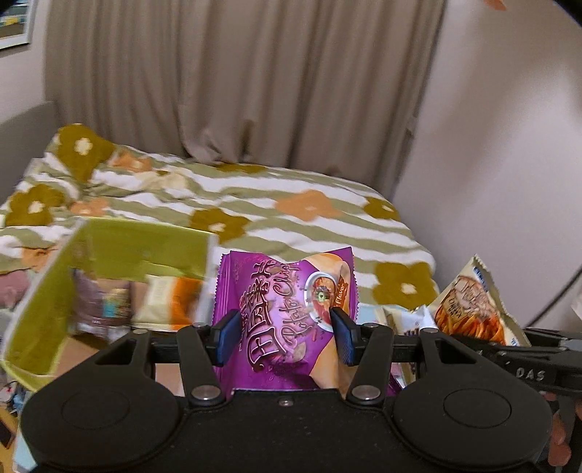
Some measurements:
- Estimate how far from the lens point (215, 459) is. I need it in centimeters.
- About 3.9 centimeters.
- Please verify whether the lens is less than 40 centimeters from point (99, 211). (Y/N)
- N.
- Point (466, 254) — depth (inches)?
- About 36.7 inches.
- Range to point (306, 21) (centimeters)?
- About 94.8 centimeters.
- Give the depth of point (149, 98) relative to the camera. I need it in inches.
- About 44.6 inches.
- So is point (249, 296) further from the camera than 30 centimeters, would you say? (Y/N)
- N.
